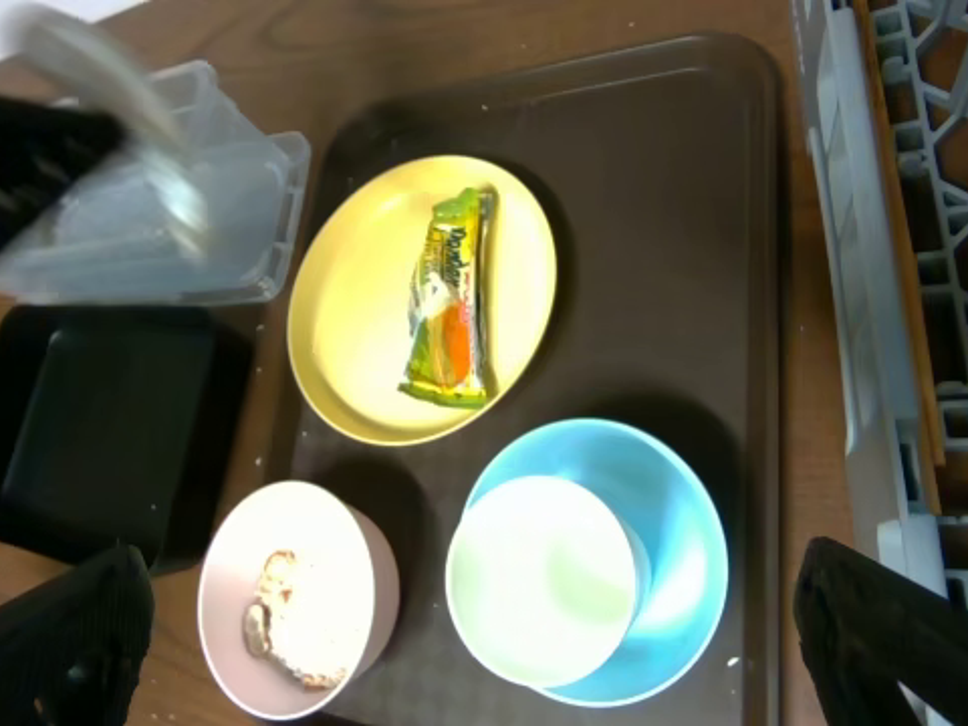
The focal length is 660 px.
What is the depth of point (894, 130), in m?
0.302
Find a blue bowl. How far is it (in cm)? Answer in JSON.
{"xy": [593, 452], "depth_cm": 31.6}
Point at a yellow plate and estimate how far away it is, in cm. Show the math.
Pixel: (347, 323)
Edge pixels: (314, 409), (529, 194)
Size in the image = √((529 - 314)² + (409 - 194)²) = 304 px
Real size ≈ 18.4 cm
Distance = focal length · real size / size in the image = 660 · 18.4 / 304 = 39.9 cm
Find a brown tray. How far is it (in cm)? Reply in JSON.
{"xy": [630, 132], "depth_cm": 38.1}
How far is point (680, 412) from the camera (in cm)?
32.5
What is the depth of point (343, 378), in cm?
42.0
